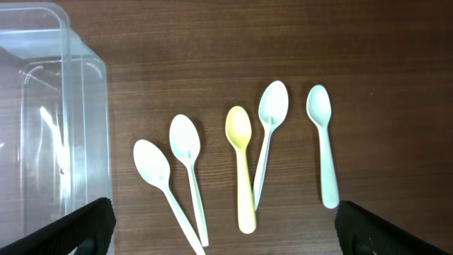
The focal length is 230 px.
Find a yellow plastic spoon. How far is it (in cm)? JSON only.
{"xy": [238, 127], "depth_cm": 29.4}
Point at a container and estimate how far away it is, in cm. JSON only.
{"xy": [55, 178], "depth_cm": 28.6}
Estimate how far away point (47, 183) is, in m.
0.284
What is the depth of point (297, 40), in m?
0.320
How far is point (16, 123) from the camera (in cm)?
29.1
